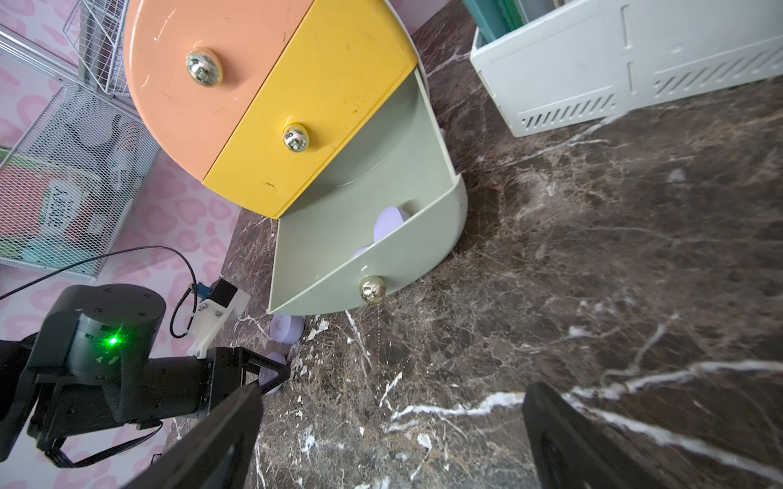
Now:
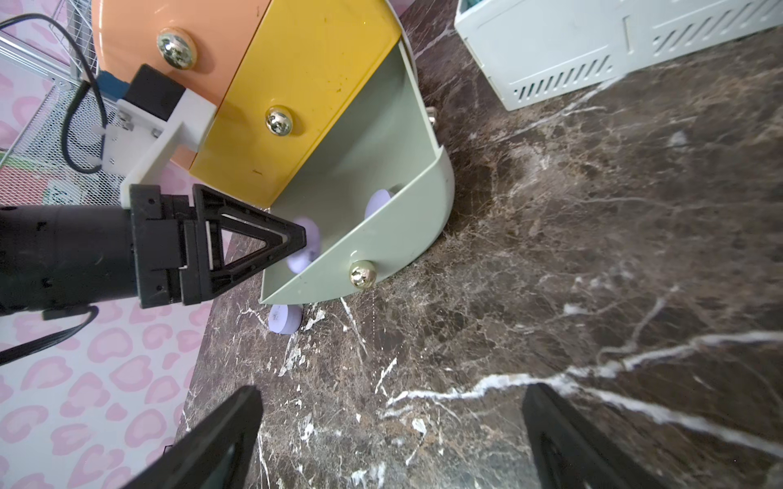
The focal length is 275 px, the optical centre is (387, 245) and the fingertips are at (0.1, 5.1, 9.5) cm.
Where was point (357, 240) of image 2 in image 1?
[370, 257]
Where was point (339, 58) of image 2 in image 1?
[358, 81]
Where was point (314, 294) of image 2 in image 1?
[323, 306]
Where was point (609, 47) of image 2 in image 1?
[614, 87]
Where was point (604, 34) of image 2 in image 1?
[609, 76]
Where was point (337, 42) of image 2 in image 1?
[357, 67]
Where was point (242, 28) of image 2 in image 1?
[268, 51]
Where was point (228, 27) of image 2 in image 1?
[255, 49]
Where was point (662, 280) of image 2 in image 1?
[663, 307]
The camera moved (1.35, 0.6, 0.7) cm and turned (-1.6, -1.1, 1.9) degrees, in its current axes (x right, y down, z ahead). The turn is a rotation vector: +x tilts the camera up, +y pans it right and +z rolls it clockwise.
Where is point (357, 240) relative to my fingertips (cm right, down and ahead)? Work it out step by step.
Match in image 1: (370, 257)
Lens distortion: small
Corrected for the turn = (370, 257) rotated by (1.6, 1.1, -1.9) degrees = (376, 250)
Shift in x = 376 - 357 = 19 px
Pixels from centre = 376 - 387 = -11 px
Depth = (focal length · move right - pixels from centre · move ahead) / shift = (275 · 1.35 - (-11) · 0.7) / 19 = (371.25 - (-7.7)) / 19 = 378.95 / 19 = 19.9 cm
Right of the camera = (x - centre x) · depth / focal length = (357 - 387) · 19.9 / 275 = -2.2 cm
Down from the camera = (y - centre y) · depth / focal length = (240 - 245) · 19.9 / 275 = -0.4 cm
From the fingertips = (right, down, depth) - fingertips = (-2.2, -0.4, 19.9) - (0.1, 5.1, 9.5) = (-2.3, -5.5, 10.4) cm
If I closed now, would that point be between the fingertips? no
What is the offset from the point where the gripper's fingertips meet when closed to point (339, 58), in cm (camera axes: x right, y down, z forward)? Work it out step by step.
Match in image 1: (358, 81)
Lens distortion: small
Corrected for the turn = (358, 81) rotated by (1.6, 1.1, -1.9) degrees = (357, 72)
Shift in x = 357 - 339 = 18 px
Pixels from centre = 357 - 387 = -30 px
Depth = (focal length · move right - pixels from centre · move ahead) / shift = (275 · 1.35 - (-30) · 0.7) / 18 = (371.25 - (-21)) / 18 = 392.25 / 18 = 21.8 cm
Right of the camera ≈ -3.9 cm
Down from the camera ≈ -13.9 cm
From the fingertips = (right, down, depth) - fingertips = (-3.9, -13.9, 21.8) - (0.1, 5.1, 9.5) = (-4.0, -19.0, 12.3) cm
If I closed now, would that point be between the fingertips? no
